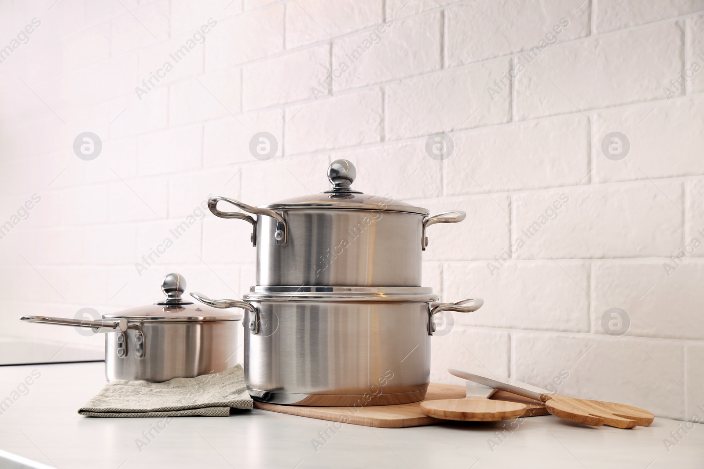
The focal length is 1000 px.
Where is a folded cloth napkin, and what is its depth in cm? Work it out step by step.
Position in the image: (172, 397)
Edge pixels: (78, 410), (246, 390)
Span in pixels = sqrt((246 - 78)**2 + (410 - 390)**2) = 169 px
Real span ~ 20.9 cm
Distance from the camera = focal length * real span / span in pixels = 1000 * 20.9 / 169 = 123.7 cm
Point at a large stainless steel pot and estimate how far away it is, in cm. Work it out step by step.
Position in the image: (339, 343)
Edge pixels: (246, 345), (480, 305)
Span in pixels = sqrt((480 - 246)**2 + (345 - 305)**2) = 237 px
Real span ~ 28.8 cm
Distance from the camera = focal length * real span / span in pixels = 1000 * 28.8 / 237 = 121.5 cm
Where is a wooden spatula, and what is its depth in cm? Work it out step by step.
Position in the image: (563, 401)
Edge pixels: (448, 369), (649, 424)
Span in pixels = sqrt((649 - 448)**2 + (424 - 369)**2) = 208 px
Real span ~ 24.4 cm
Distance from the camera = focal length * real span / span in pixels = 1000 * 24.4 / 208 = 117.3 cm
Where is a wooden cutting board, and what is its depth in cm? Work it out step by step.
Position in the image: (397, 410)
Edge pixels: (256, 408), (541, 404)
Span in pixels = sqrt((541 - 256)**2 + (408 - 404)**2) = 285 px
Real span ~ 33.3 cm
Distance from the camera = focal length * real span / span in pixels = 1000 * 33.3 / 285 = 116.8 cm
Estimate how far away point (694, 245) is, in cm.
122.9
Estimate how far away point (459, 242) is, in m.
1.466
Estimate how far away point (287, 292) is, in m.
1.212
